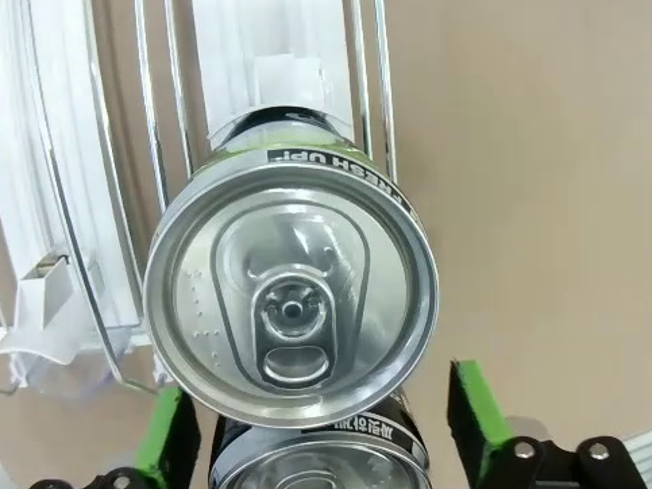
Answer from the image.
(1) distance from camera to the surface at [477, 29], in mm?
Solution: 212
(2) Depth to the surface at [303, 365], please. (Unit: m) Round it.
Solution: 0.09
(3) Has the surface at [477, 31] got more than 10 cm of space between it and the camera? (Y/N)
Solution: Y
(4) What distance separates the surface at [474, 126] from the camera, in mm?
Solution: 227
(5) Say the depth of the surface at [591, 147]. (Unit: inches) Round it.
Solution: 9
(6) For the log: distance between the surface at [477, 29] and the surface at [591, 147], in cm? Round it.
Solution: 9
